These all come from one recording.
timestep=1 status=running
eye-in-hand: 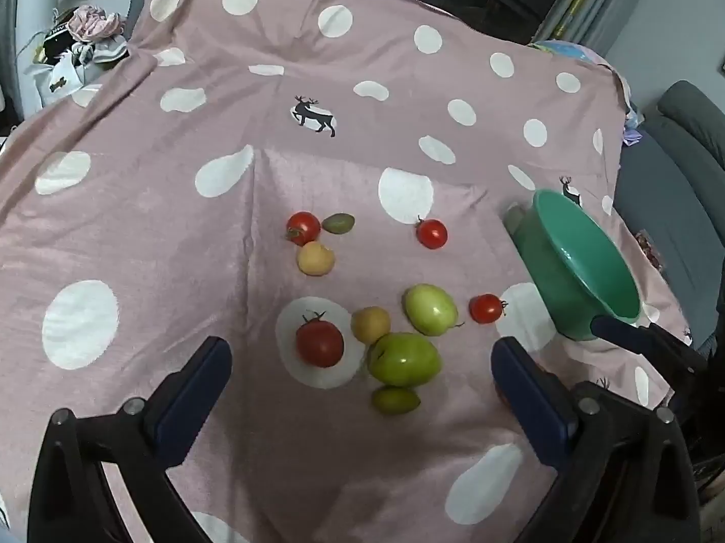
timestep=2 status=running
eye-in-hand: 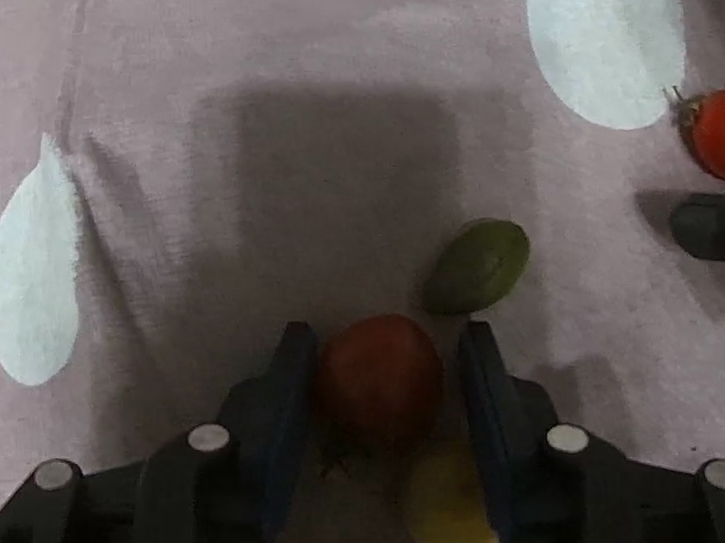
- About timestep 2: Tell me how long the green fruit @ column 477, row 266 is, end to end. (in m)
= 0.028
